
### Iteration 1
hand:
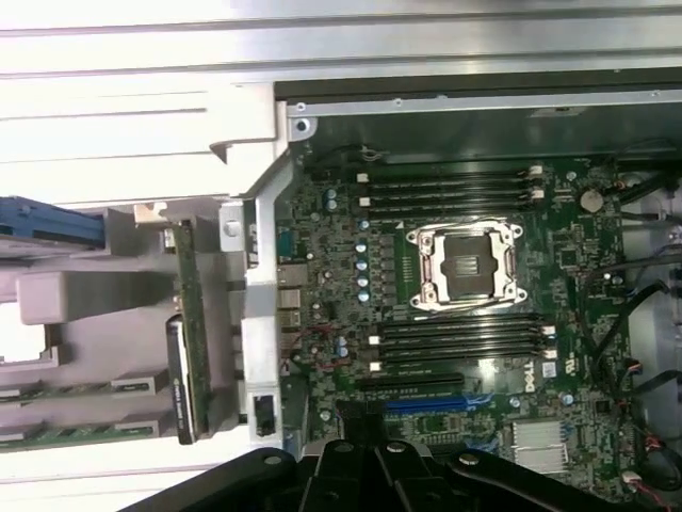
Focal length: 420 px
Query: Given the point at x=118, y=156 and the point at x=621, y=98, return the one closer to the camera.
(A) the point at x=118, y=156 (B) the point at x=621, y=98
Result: (B) the point at x=621, y=98

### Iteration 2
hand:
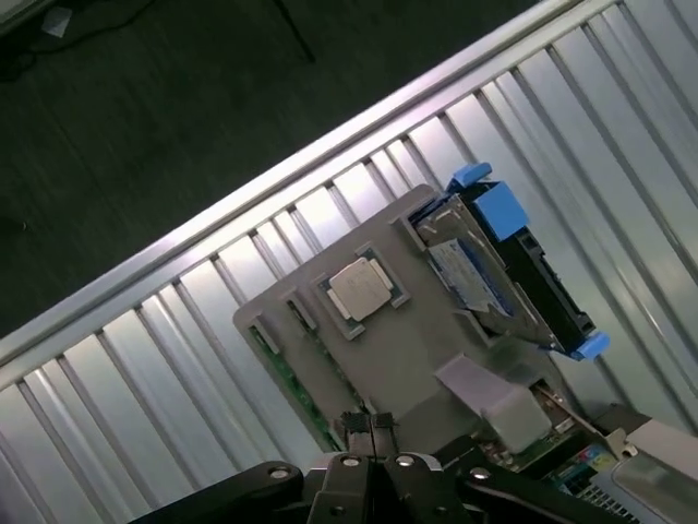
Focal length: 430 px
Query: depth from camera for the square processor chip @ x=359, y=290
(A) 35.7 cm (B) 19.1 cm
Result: (A) 35.7 cm
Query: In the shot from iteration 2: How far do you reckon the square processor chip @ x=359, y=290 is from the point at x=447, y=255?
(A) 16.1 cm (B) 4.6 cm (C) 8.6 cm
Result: (C) 8.6 cm
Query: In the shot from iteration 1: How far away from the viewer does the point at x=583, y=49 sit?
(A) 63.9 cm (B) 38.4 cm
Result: (B) 38.4 cm

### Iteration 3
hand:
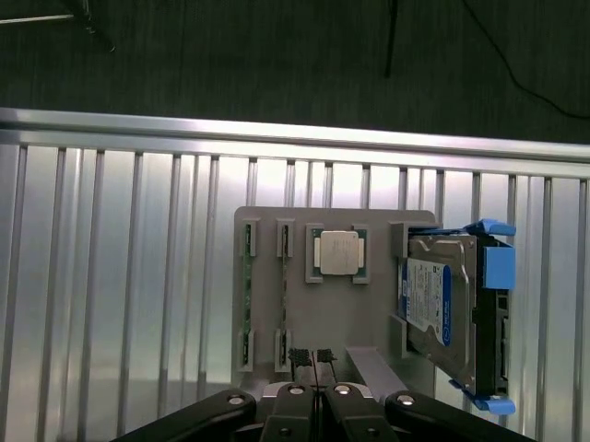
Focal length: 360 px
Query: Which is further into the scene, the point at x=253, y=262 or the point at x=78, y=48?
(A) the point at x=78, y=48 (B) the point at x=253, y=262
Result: (A) the point at x=78, y=48
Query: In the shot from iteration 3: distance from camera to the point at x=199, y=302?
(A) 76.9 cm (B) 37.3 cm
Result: (B) 37.3 cm
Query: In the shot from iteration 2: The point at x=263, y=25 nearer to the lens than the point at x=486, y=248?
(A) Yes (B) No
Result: (B) No
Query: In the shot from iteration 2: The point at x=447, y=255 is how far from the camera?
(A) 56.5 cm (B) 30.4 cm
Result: (B) 30.4 cm
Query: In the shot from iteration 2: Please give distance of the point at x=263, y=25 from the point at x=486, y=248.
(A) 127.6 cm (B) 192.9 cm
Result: (A) 127.6 cm
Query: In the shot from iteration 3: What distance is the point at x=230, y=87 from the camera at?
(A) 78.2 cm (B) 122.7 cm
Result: (B) 122.7 cm
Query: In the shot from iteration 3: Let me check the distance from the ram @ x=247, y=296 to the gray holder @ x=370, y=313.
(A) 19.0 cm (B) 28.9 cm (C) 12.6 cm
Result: (C) 12.6 cm
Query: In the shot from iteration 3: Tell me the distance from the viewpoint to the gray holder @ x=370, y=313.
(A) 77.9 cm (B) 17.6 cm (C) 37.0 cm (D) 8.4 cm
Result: (C) 37.0 cm
